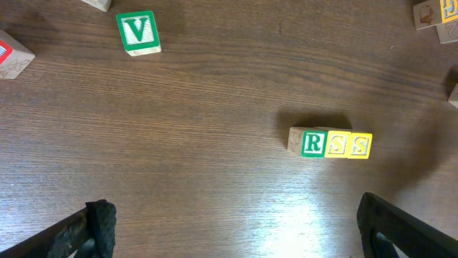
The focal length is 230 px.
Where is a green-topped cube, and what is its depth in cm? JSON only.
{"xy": [136, 22], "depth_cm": 19.5}
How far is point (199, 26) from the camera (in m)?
0.236
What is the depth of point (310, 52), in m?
0.269
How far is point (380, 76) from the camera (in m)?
0.296
